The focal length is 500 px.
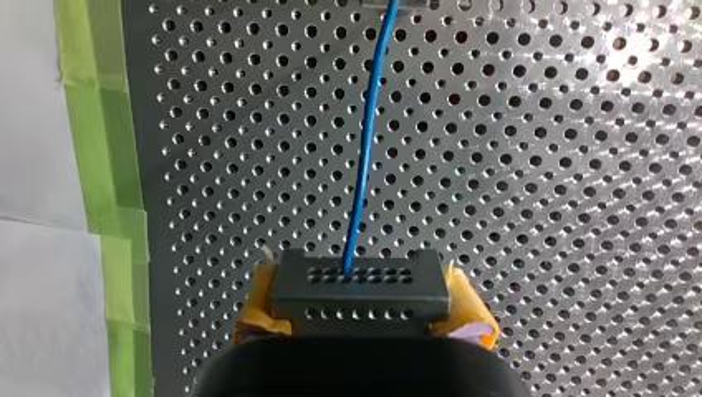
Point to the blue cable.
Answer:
(365, 157)

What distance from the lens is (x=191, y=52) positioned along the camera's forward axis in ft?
1.153

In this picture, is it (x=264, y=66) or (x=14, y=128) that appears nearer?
(x=264, y=66)

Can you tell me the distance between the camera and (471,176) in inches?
14.15

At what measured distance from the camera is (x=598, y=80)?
329mm

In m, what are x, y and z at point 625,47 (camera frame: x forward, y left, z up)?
(0.320, -0.174, 0.106)

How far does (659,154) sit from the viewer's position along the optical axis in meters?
0.341

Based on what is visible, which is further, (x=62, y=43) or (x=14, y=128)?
(x=14, y=128)

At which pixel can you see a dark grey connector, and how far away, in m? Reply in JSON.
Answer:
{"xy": [360, 286], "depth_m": 0.117}

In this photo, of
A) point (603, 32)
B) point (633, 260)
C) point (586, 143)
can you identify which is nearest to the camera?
point (603, 32)

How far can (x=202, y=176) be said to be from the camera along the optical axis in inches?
15.05

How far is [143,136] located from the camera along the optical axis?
1.236 ft

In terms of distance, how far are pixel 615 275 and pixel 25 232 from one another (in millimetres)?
472

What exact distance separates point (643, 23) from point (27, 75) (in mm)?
428

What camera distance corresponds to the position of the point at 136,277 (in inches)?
16.52

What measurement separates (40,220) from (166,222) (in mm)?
109

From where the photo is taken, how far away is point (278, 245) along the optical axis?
39.5cm

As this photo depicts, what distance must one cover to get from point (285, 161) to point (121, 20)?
0.148 metres

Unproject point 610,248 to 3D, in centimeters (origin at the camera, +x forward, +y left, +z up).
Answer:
(36.9, -18.9, -2.7)
